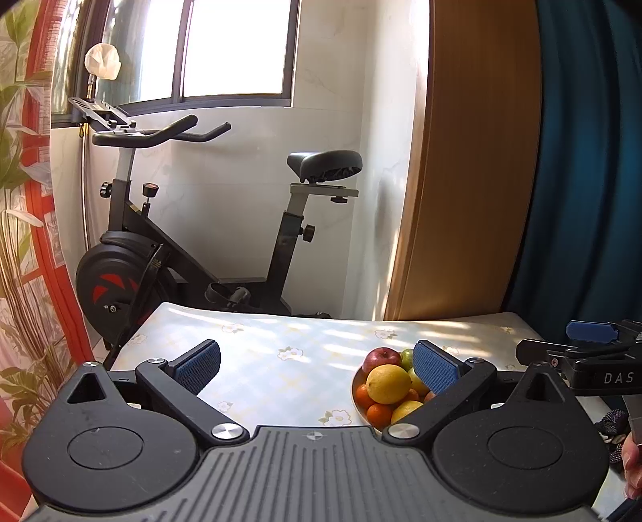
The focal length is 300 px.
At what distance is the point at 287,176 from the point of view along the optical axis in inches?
43.65

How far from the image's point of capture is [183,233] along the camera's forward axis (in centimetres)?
116.6

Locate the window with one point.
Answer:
[237, 48]

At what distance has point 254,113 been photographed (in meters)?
0.99

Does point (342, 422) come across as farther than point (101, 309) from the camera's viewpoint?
No

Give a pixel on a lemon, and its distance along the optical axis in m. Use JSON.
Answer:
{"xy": [388, 383], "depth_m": 0.368}

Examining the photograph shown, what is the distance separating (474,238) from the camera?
60.3 centimetres

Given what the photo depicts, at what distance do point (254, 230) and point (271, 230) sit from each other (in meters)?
0.07

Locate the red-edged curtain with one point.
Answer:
[36,249]

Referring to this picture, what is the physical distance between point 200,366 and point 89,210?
1.33m

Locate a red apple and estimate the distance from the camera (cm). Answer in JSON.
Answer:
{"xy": [381, 357], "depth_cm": 43.6}

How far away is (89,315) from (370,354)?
112.0 centimetres

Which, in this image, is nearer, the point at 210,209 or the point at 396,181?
the point at 396,181

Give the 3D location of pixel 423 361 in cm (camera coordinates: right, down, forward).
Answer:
(4.8, 4.0, 12.2)

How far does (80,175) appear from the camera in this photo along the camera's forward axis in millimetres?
950

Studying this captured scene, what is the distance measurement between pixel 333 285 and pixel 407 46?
3.225ft

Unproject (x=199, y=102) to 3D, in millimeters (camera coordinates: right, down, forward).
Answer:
(-479, -698, 1033)

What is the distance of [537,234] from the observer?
23.26 inches

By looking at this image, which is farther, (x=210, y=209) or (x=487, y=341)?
(x=210, y=209)

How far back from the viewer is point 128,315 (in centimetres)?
91.7

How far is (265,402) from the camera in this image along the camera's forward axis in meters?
0.41

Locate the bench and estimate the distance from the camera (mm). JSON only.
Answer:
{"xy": [280, 345], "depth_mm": 548}

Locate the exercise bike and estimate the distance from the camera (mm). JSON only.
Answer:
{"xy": [168, 244], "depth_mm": 889}
